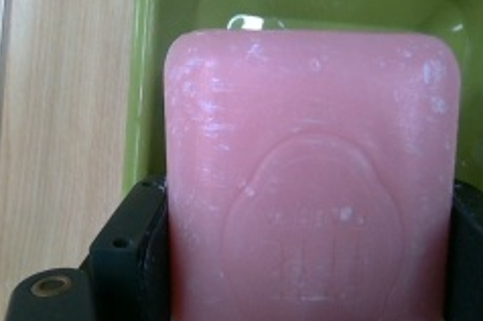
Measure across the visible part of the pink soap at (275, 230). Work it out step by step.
Actual size ≈ 4.8 cm
Edges: (169, 230), (447, 230)
Apparent size = 447 - 169 = 278 px
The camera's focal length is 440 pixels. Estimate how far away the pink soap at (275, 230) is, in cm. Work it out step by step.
Distance = focal length · actual size / apparent size = 440 · 4.8 / 278 = 7.6 cm
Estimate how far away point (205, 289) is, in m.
0.075
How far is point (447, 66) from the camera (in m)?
0.070
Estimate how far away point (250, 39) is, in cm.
7.1
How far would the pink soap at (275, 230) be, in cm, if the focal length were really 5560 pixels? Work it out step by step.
Distance = focal length · actual size / apparent size = 5560 · 4.8 / 278 = 96.0 cm
